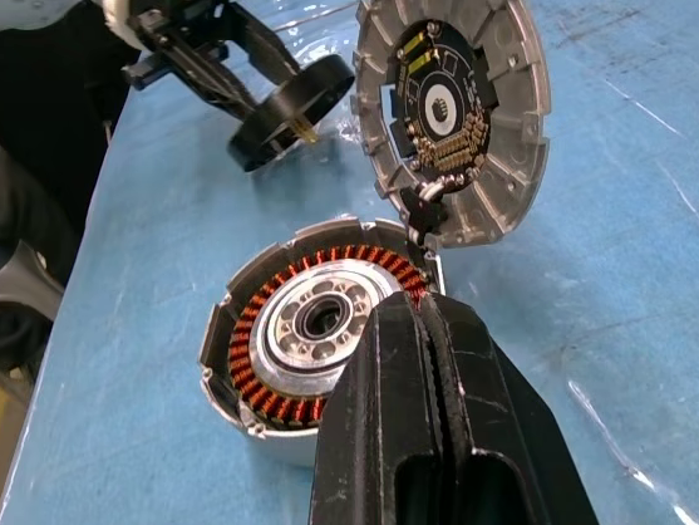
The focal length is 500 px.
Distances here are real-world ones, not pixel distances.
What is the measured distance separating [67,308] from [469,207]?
0.25 meters

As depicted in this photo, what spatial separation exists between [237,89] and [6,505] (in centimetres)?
22.5

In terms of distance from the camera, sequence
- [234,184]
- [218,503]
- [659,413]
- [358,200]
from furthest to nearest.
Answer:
1. [234,184]
2. [358,200]
3. [218,503]
4. [659,413]

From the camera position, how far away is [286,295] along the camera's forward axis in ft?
0.64

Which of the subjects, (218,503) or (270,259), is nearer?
(218,503)

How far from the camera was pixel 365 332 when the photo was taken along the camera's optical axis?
82 millimetres

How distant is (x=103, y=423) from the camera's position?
8.78 inches

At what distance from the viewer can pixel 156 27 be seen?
0.27 meters

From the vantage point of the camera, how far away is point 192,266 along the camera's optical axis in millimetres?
279

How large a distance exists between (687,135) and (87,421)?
12.09 inches

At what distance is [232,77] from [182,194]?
98 millimetres

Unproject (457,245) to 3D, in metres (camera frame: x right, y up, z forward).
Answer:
(0.036, 0.006, 0.166)

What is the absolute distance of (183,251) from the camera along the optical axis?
29.2 cm

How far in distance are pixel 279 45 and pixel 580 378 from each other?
24.9 cm

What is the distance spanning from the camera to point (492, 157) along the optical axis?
142 mm

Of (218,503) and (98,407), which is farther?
(98,407)

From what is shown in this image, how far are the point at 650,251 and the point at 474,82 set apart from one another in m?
0.11

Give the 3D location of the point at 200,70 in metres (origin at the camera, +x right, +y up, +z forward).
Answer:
(-0.082, 0.106, 0.273)

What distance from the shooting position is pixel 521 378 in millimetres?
71

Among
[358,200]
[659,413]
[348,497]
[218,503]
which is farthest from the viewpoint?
[358,200]

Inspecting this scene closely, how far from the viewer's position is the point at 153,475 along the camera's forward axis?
19.6 centimetres

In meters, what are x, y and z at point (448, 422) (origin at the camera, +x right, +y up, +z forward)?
(0.013, -0.021, 0.065)

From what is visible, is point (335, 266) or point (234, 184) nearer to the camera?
point (335, 266)
